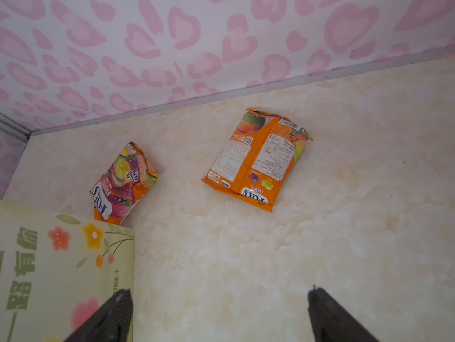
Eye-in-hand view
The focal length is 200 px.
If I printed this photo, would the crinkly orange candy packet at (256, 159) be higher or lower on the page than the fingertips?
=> higher
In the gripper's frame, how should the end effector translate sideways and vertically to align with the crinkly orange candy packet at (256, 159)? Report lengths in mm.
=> right by 59, down by 23
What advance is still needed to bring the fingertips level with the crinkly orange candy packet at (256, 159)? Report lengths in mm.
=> 242
